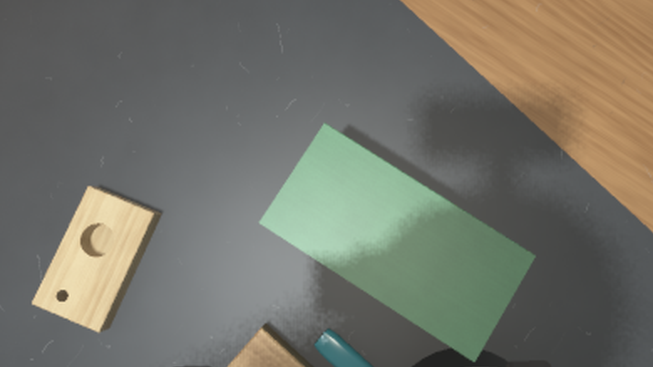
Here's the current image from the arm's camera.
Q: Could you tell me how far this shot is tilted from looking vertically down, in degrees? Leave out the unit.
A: 6
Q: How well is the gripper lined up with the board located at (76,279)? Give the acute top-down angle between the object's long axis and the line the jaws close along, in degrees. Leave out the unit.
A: 67
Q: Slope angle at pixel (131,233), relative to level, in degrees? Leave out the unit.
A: 1
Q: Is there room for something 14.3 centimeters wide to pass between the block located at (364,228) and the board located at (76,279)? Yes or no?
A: No
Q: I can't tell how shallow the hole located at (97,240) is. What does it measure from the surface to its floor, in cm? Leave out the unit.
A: 1.3
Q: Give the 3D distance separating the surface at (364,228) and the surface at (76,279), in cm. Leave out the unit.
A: 17.0
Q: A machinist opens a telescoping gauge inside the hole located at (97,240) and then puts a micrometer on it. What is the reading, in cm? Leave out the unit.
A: 1.9
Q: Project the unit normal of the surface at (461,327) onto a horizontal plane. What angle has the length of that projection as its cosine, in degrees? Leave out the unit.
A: 90
